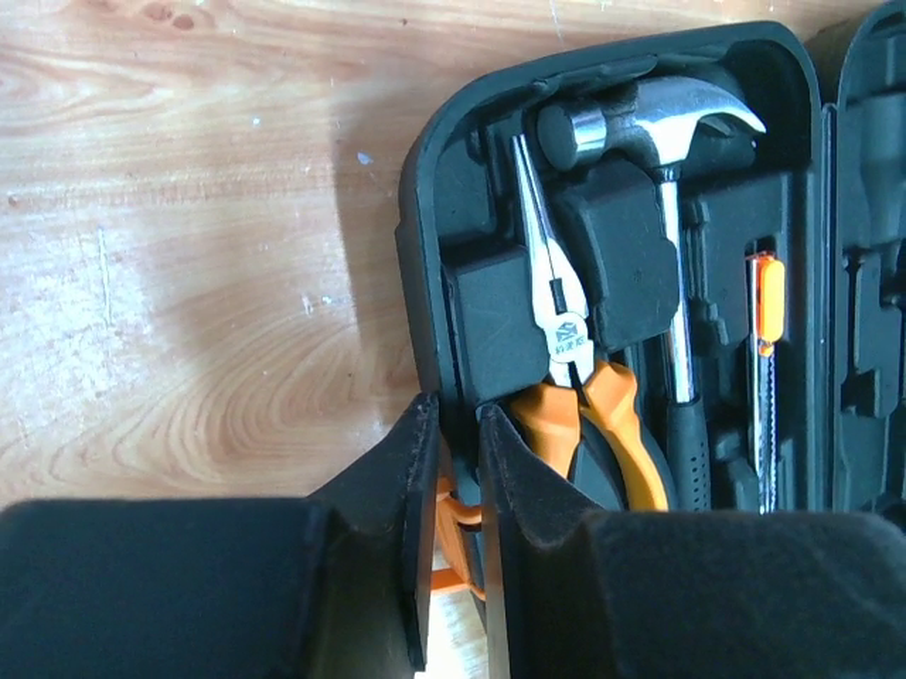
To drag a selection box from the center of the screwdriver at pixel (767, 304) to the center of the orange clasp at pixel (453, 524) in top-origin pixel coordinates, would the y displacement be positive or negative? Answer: Positive
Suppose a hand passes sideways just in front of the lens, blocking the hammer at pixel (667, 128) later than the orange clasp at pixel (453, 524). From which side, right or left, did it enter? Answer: Left
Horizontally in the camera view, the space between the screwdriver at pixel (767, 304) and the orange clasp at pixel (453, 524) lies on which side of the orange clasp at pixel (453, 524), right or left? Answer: Right
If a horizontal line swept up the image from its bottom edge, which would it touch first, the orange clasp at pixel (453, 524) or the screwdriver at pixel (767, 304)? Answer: The orange clasp
